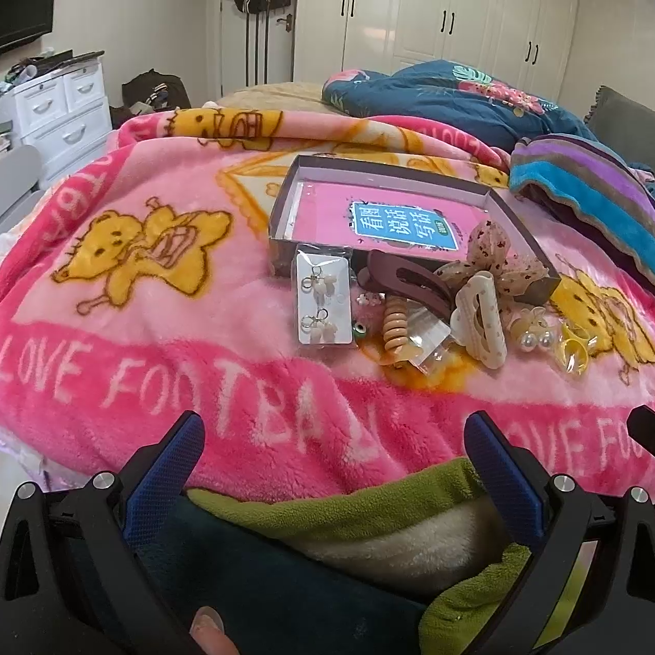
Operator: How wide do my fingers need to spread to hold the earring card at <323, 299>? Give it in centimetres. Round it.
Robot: Around 4 centimetres.
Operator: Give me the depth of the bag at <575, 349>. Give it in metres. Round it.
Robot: Around 0.24 metres.
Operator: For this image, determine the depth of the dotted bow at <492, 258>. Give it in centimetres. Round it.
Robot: Around 23 centimetres.
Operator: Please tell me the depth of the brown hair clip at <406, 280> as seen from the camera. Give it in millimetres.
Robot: Around 239 millimetres.
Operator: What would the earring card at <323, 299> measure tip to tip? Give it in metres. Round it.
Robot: Around 0.07 metres.
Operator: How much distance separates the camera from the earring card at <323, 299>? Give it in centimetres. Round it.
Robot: Around 22 centimetres.
